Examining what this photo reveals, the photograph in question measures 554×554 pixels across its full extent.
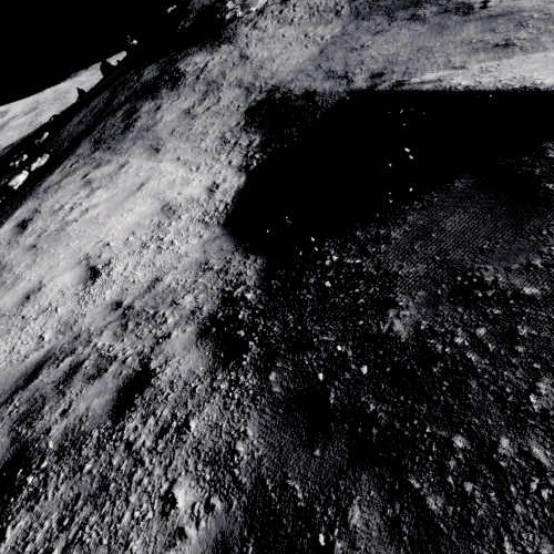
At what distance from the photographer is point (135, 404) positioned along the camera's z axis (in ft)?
11.1

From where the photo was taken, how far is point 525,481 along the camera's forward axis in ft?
4.77

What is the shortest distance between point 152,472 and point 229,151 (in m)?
8.52

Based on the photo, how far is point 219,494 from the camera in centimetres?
228

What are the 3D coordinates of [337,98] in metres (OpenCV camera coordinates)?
(1.60, -4.64, 9.15)

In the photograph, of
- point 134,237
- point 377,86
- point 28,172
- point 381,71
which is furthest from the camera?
point 28,172

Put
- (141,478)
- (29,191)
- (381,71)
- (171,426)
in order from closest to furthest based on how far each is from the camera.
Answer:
(141,478) → (171,426) → (381,71) → (29,191)

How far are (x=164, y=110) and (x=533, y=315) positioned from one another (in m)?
14.5

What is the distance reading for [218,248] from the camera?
6.12 m

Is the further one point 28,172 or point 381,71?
point 28,172

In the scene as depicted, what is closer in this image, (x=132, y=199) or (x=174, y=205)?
(x=174, y=205)

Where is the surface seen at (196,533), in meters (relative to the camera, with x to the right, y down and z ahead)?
(-0.47, 1.52, 2.13)

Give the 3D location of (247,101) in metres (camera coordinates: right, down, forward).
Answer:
(-0.91, -5.74, 11.76)

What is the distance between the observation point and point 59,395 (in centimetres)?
400

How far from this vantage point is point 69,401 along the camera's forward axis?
382 centimetres

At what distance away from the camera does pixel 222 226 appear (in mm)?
7102

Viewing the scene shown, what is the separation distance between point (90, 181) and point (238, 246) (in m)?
7.10

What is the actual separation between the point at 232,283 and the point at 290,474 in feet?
9.73

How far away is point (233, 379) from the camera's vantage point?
3165mm

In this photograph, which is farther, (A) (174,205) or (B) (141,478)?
(A) (174,205)

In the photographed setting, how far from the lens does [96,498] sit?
2631 millimetres

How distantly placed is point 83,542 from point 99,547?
6.1 inches

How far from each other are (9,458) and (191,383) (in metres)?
1.76
